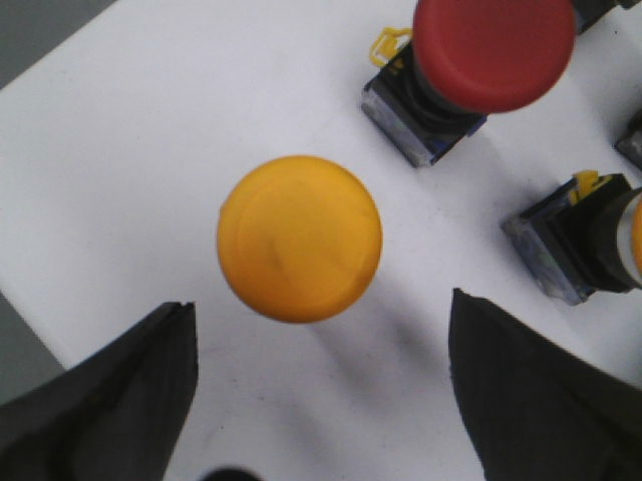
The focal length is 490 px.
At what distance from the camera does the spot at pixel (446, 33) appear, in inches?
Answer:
4.5 inches
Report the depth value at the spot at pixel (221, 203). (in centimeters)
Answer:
18.4 centimeters
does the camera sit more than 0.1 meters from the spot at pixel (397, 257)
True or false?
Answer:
true
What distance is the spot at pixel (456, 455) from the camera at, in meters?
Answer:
0.184 meters
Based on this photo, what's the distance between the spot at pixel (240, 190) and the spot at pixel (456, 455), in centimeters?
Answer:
13.7 centimeters
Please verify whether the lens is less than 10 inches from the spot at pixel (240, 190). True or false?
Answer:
true
